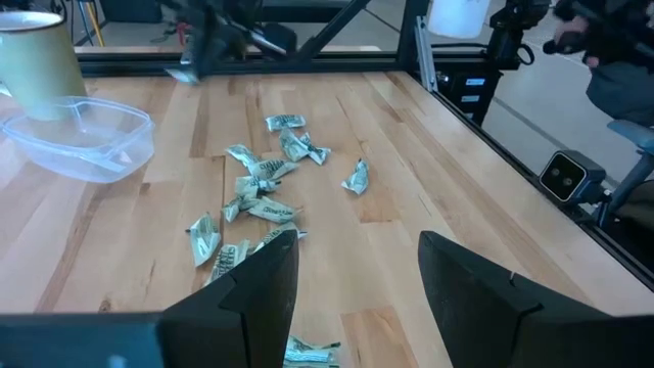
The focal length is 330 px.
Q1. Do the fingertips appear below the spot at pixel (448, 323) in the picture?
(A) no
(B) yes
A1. A

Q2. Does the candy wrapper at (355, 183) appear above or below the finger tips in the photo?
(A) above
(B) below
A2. A

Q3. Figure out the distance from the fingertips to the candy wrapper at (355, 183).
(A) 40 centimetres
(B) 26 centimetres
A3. B

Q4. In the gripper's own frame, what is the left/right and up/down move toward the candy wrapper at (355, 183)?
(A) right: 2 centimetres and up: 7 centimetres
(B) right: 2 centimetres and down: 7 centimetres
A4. B

